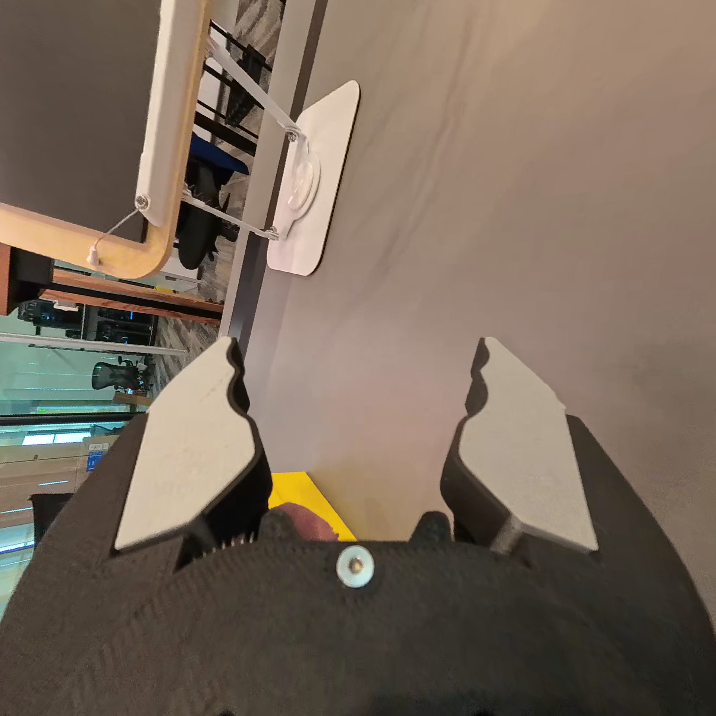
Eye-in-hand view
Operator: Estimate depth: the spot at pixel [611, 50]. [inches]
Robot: 6 in
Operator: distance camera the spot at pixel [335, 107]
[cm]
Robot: 37 cm
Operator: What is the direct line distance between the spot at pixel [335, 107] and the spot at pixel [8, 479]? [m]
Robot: 3.97 m
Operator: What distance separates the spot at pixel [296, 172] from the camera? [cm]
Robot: 42 cm
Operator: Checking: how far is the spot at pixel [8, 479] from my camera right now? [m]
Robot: 2.59 m
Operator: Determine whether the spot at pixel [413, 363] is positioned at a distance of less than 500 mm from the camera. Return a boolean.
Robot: true
